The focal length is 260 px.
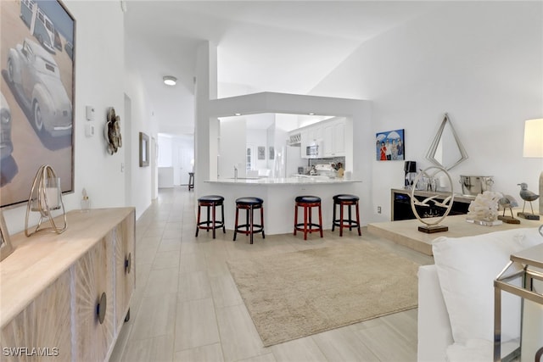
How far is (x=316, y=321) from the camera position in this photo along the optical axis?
1.93 m

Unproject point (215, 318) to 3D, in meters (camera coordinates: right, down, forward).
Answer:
(-0.43, 1.07, 1.99)

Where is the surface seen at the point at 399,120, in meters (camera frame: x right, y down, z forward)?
(2.15, -1.01, 4.32)

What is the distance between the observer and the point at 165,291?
241 centimetres

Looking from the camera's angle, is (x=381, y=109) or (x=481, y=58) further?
(x=381, y=109)

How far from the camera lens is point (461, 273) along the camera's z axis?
1.06 meters

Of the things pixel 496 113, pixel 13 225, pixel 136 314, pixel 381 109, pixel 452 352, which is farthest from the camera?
pixel 381 109

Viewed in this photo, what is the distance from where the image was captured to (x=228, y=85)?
6.59m

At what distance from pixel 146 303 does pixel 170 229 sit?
2658 millimetres

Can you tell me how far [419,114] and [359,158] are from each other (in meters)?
1.27

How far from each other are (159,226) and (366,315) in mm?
4120

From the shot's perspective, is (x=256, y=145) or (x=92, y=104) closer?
(x=92, y=104)

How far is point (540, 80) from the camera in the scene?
2.62m

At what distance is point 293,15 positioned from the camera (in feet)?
12.4

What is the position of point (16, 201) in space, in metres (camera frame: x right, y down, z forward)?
(-1.16, 0.09, 1.17)

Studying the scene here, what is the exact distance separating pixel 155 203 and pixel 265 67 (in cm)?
514

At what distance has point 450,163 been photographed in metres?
3.52

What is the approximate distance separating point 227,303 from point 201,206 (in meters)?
2.38

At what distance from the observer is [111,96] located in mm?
2615

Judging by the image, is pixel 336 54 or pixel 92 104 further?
pixel 336 54

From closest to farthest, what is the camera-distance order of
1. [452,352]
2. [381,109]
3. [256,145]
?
[452,352] → [381,109] → [256,145]

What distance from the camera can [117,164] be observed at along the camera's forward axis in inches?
114

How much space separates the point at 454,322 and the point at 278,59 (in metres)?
5.28
